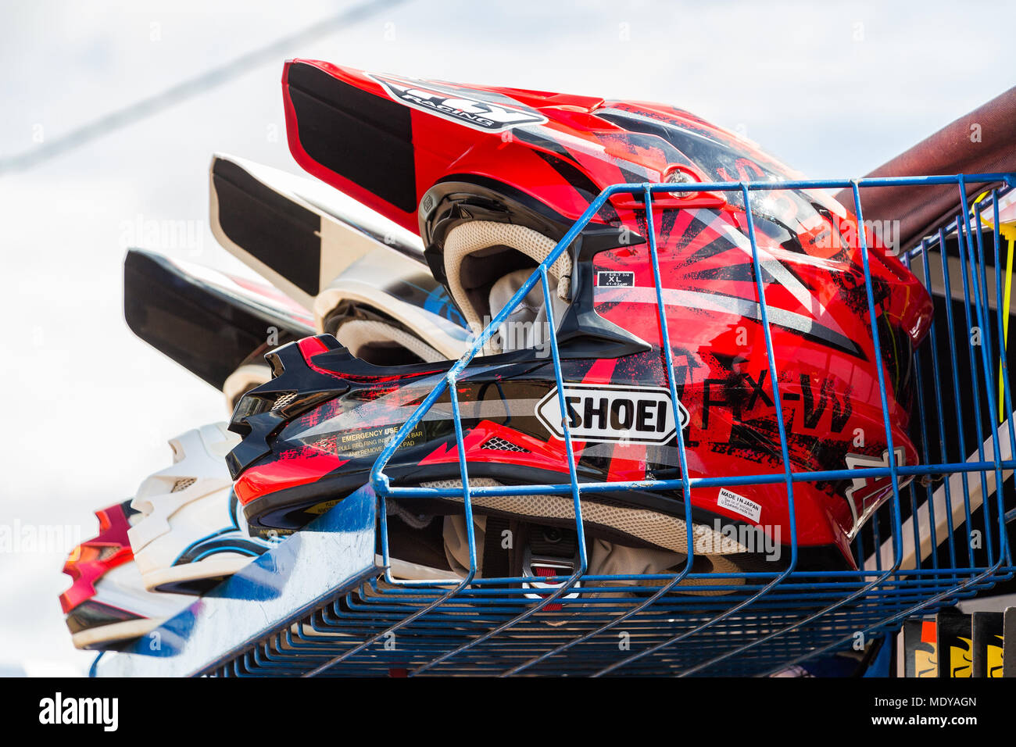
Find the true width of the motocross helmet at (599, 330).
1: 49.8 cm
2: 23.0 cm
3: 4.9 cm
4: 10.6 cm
2

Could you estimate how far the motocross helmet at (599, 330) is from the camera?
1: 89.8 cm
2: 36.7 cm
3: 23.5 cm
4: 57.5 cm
1

